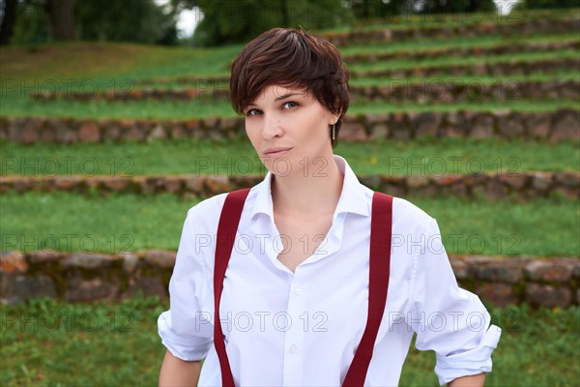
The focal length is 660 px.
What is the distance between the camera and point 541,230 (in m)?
5.63

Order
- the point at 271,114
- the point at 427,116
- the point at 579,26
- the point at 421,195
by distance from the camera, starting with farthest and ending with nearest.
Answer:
the point at 579,26 → the point at 427,116 → the point at 421,195 → the point at 271,114

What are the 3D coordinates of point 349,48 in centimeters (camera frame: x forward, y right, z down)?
(1364, 122, -297)

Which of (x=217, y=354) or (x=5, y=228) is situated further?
(x=5, y=228)

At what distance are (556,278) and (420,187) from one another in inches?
93.9

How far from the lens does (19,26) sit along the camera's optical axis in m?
28.6

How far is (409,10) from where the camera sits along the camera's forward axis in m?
27.9

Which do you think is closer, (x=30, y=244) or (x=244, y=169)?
(x=30, y=244)

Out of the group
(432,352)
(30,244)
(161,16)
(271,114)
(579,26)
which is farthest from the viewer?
(161,16)

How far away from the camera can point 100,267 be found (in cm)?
512

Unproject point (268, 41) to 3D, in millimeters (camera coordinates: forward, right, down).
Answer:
(1634, -54, -375)

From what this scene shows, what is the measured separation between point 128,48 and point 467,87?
10.6 m

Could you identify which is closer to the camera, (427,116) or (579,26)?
(427,116)

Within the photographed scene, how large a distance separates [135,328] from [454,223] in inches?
115

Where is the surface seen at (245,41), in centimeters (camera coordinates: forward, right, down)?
(2417, -164, -555)

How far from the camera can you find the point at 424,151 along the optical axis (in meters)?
8.28

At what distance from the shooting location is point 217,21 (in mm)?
24062

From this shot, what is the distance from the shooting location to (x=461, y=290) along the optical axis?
1.66 m

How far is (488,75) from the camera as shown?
1091cm

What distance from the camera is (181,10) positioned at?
94.5 feet

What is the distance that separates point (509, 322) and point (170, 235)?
2.79 meters

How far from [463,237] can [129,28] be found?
26.5 metres

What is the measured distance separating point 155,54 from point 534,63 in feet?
33.0
